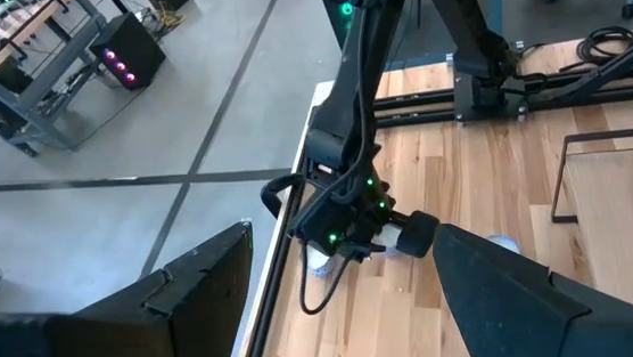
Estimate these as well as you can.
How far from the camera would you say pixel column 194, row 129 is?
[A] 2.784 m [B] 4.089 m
[A] 2.784 m

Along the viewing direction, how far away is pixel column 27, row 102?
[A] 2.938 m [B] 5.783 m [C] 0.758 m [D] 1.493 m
[A] 2.938 m

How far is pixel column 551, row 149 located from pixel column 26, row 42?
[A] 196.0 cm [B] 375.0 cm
[B] 375.0 cm

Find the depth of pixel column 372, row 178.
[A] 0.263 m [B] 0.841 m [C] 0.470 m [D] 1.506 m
[C] 0.470 m

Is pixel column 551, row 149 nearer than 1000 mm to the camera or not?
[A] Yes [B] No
[A] Yes

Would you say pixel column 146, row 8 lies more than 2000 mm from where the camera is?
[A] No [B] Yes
[B] Yes

